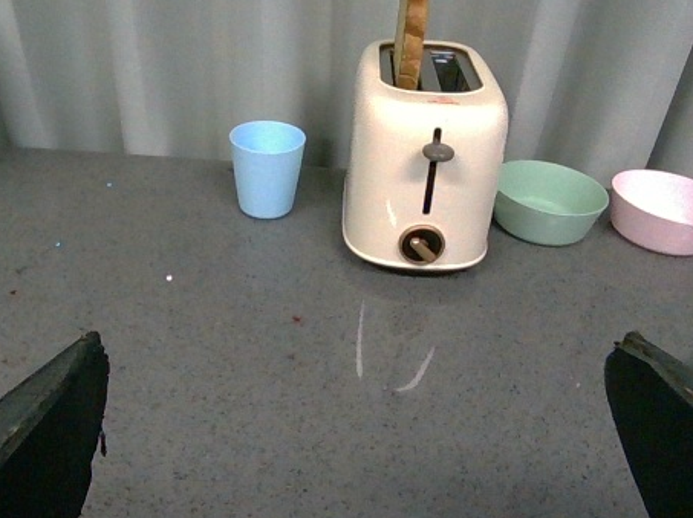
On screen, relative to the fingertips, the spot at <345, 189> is higher.
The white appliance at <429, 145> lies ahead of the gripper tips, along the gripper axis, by 36.7 cm.
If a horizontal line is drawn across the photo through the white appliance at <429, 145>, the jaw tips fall below it.
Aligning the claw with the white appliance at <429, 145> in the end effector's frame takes 9.2 cm right and 11.3 cm down.
